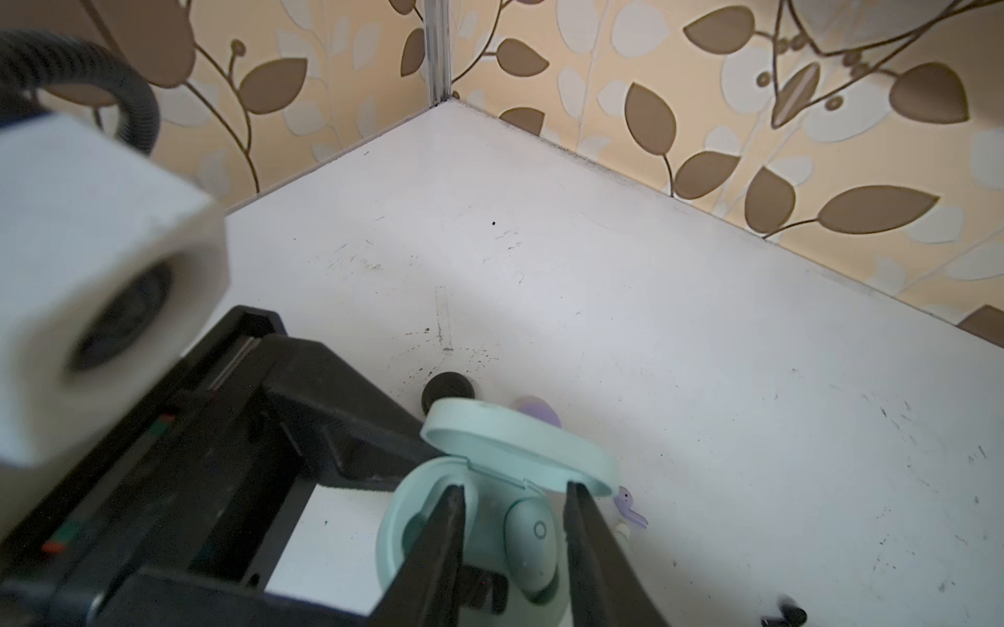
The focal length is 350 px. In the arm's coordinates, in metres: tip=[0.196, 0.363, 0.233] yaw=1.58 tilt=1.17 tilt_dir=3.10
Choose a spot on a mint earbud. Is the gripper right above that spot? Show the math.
Mint earbud: pixel (532, 537)
Where the gripper would land: (506, 515)
Error right in the image ≈ 0.007 m
Error up in the image ≈ -0.006 m
Image right, in the arm's axes = (cos(yaw), sin(yaw)) = (cos(1.58), sin(1.58)) = (-0.009, 1.000)
Image up, in the arm's axes = (-sin(yaw), cos(yaw)) = (-1.000, -0.009)
Move = error right × image right + error up × image up = 0.007 × (-0.009, 1.000) + (-0.006) × (-1.000, -0.009) = (0.006, 0.007) m
New position = tip + move = (0.196, 0.363) + (0.006, 0.007) = (0.202, 0.370) m
Length of the move = √(0.006² + 0.007²) = 0.009 m
Lined up (within 0.02 m)? 0.009 < 0.02, so yes
